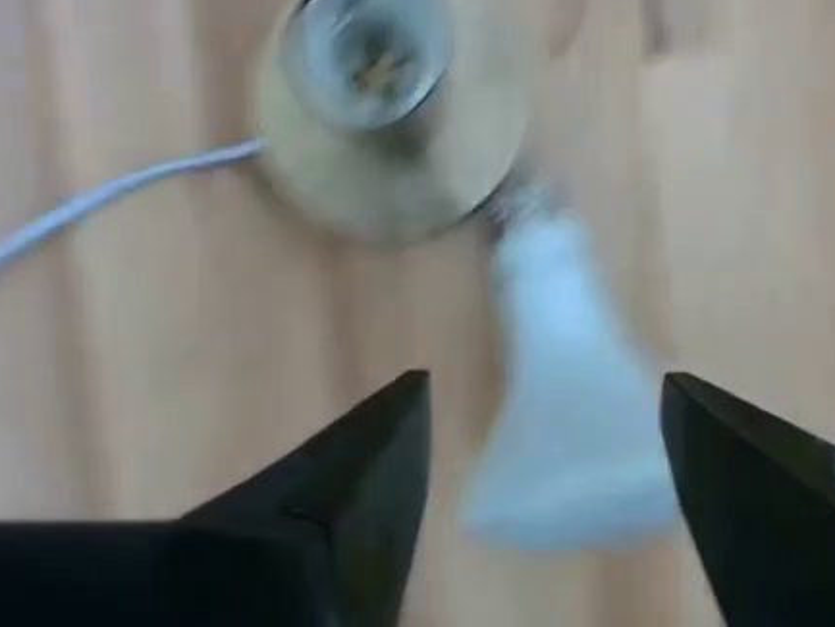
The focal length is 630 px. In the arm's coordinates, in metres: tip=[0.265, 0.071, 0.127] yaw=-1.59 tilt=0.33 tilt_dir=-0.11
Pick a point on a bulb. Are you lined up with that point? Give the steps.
Bulb: at (571, 483)
Going straight down, the gripper lands at: (505, 322)
Error right in the picture: about 0.026 m
Error up in the picture: about -0.064 m
Picture right, in the arm's axes = (cos(yaw), sin(yaw)) = (cos(-1.59), sin(-1.59)) = (-0.019, -1.000)
Picture up, in the arm's axes = (-sin(yaw), cos(yaw)) = (1.000, -0.019)
Move = error right * picture right + error up * picture up = 0.026 * (-0.019, -1.000) + (-0.064) * (1.000, -0.019) = (-0.064, -0.025) m
New position = tip + move = (0.265, 0.071) + (-0.064, -0.025) = (0.201, 0.046) m
Length of the move = sqrt((-0.064)^2 + (-0.025)^2) = 0.069 m
Lined up (within 0.02 m)? 0.069 >= 0.02, so no
